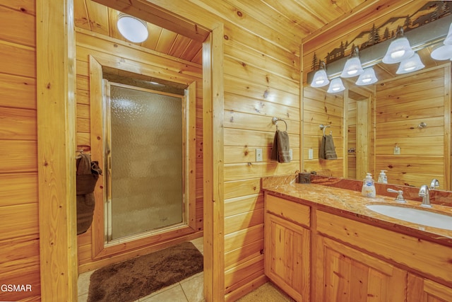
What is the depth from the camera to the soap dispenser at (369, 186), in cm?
126.2
